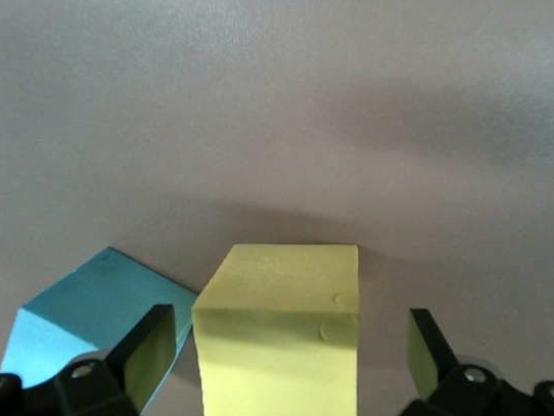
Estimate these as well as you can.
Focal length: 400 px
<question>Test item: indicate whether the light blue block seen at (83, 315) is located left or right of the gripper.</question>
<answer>left</answer>
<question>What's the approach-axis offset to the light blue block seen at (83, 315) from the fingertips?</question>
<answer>0.9 cm</answer>
